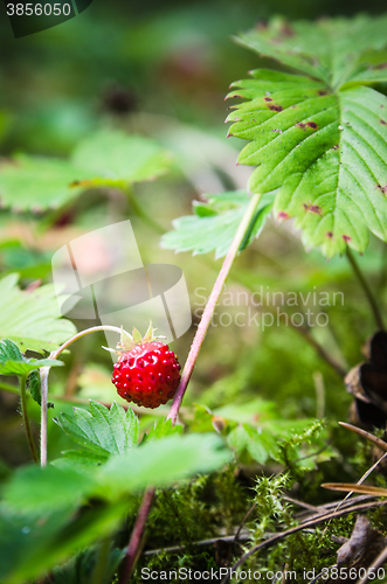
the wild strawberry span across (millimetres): 13
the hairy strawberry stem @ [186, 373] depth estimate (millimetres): 102
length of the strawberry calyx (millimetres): 12
